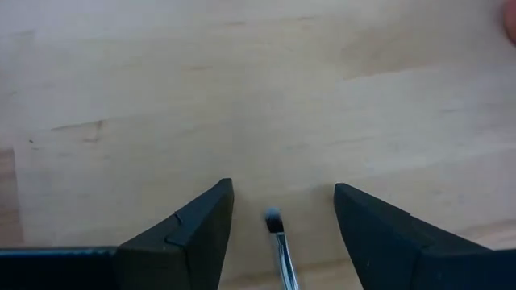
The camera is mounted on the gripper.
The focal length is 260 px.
Determine the left-right offset of the brush from the fingertips. Use centimetres.
0.5 cm left
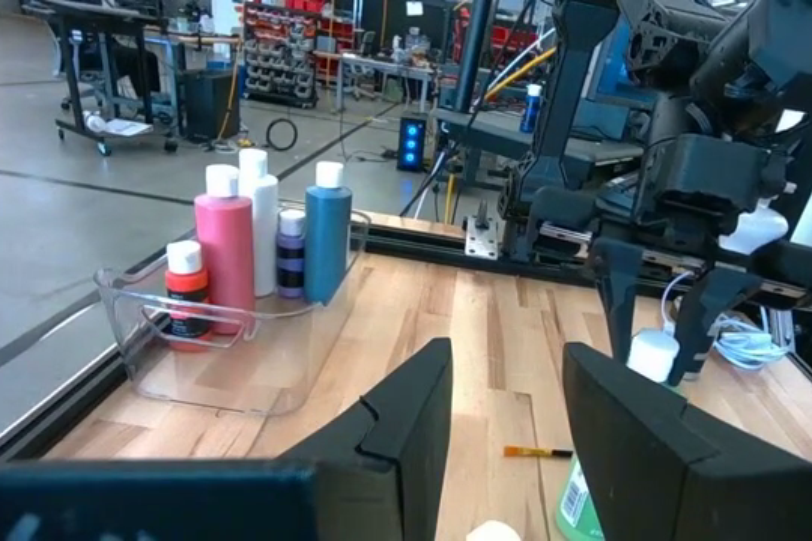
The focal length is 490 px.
Determine the left-right offset of the small red bottle at [187, 280] from the fingertips.
a. 25.8 cm left
b. 25.8 cm right
a. 25.8 cm left
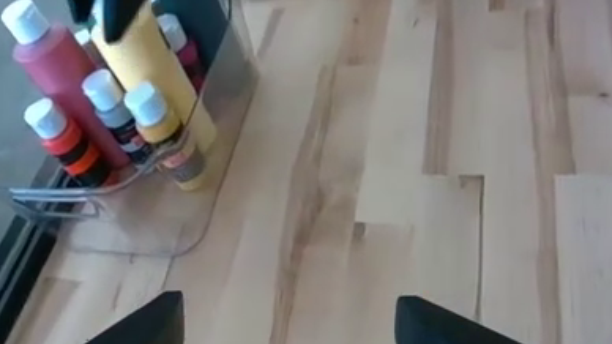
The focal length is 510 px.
Determine the left-right offset of the white cap at [24, 18] from the fingertips.
a. 17.7 cm left
b. 17.7 cm right
a. 17.7 cm left
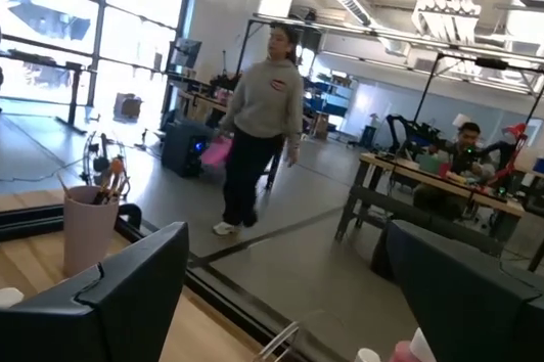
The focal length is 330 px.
Determine the left-right offset of the white cap at [6, 297] from the fingertips.
a. 25.8 cm left
b. 25.8 cm right
a. 25.8 cm left
